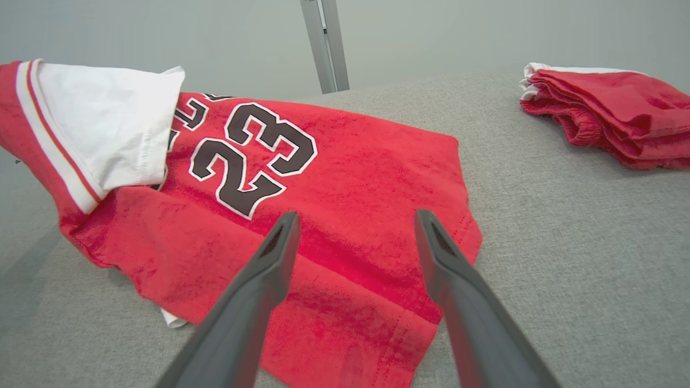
The spot at pixel 202,299 sits 18.4 centimeters from the camera.
distance from the spot at pixel 54,356 to the spot at pixel 578,73 is roughly 52.4 centimeters
The spot at pixel 578,73 sits 29.5 centimeters from the camera.
